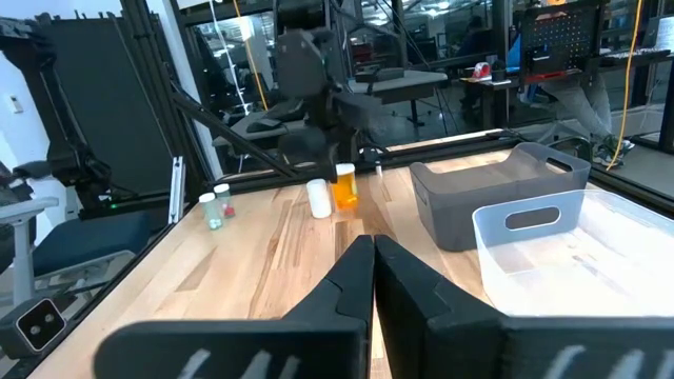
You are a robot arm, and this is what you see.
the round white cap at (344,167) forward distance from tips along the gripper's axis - 42.4 centimetres
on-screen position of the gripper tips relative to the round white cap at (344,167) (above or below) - Below
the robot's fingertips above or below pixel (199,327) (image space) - Above
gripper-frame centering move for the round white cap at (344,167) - Left: 1.1 centimetres, down: 10.4 centimetres
